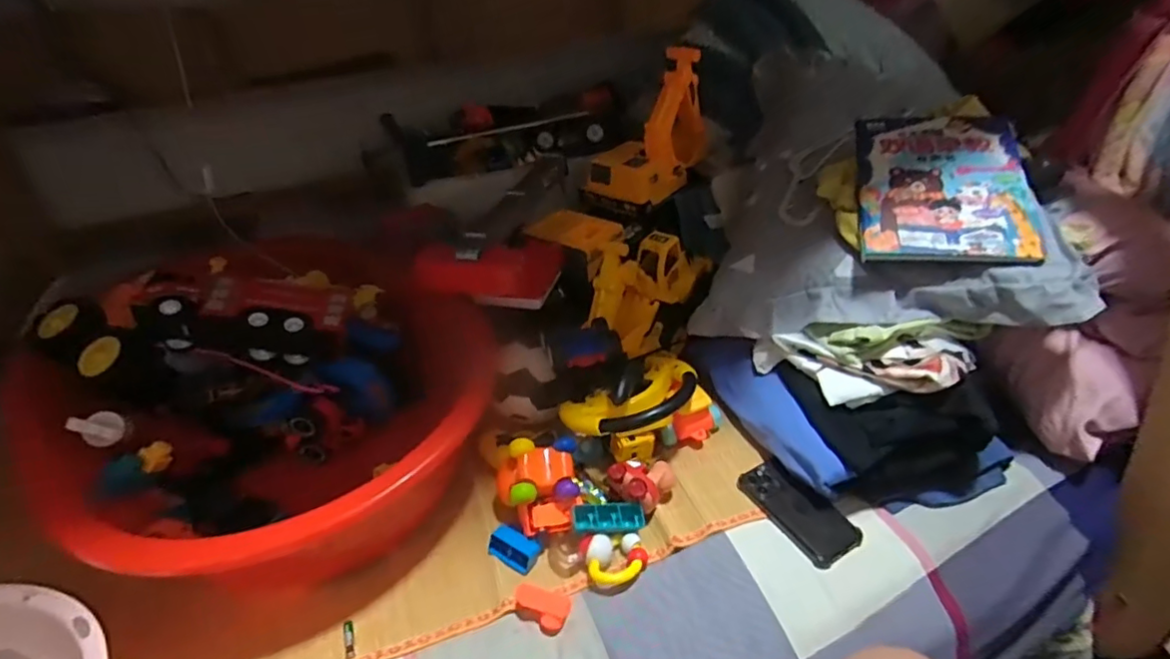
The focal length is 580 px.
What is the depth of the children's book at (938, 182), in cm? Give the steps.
Edge pixels: (857, 201), (1038, 201)
Real size across the view ≈ 23.2 cm
Apparent size = 1038 − 857 = 181 px
Distance = focal length × real size / apparent size = 580 × 23.2 / 181 = 74.3 cm
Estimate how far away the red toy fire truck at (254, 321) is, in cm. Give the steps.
Edge pixels: (131, 304), (342, 333)
Real size across the view ≈ 30.5 cm
Apparent size = √((342 − 131)² + (333 − 304)²) = 213 px
Distance = focal length × real size / apparent size = 580 × 30.5 / 213 = 83.1 cm
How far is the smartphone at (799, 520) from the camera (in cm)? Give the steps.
Edge pixels: (755, 466), (843, 555)
Real size across the view ≈ 15.4 cm
Apparent size = √((843 − 755)² + (555 − 466)²) = 125 px
Distance = focal length × real size / apparent size = 580 × 15.4 / 125 = 71.5 cm
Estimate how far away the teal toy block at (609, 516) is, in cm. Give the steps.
Edge pixels: (572, 520), (646, 517)
Real size across the view ≈ 9.0 cm
Apparent size = √((646 − 572)² + (520 − 517)²) = 74 px
Distance = focal length × real size / apparent size = 580 × 9.0 / 74 = 70.5 cm
